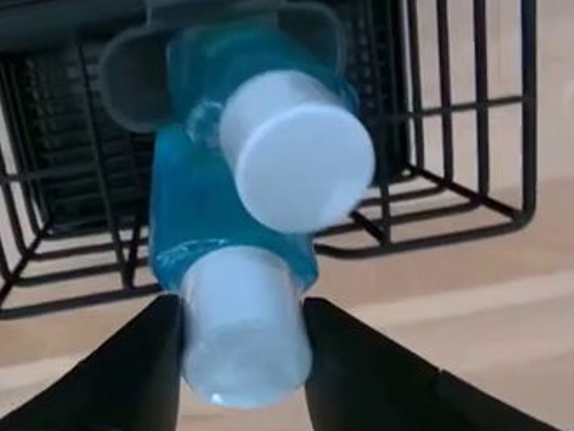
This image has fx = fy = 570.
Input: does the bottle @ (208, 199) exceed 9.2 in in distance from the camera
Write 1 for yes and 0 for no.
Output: 0
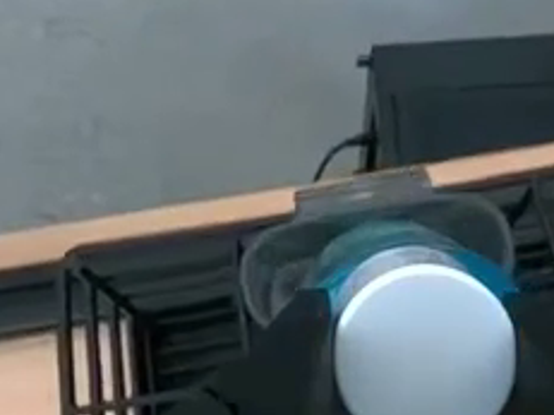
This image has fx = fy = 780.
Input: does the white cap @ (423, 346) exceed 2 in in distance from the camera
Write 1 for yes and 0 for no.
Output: 1
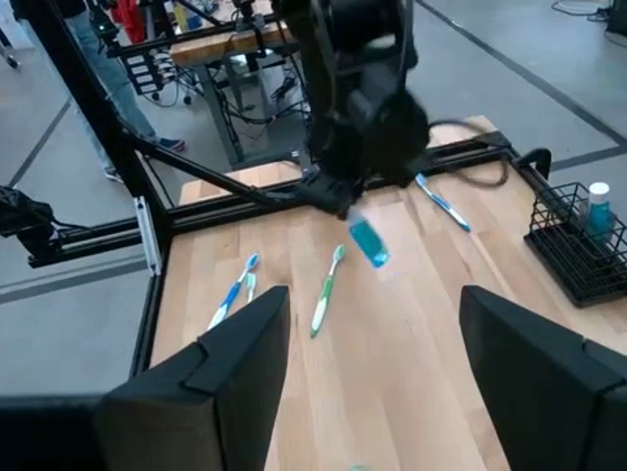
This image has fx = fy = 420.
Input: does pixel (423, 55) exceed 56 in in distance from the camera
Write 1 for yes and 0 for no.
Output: 1
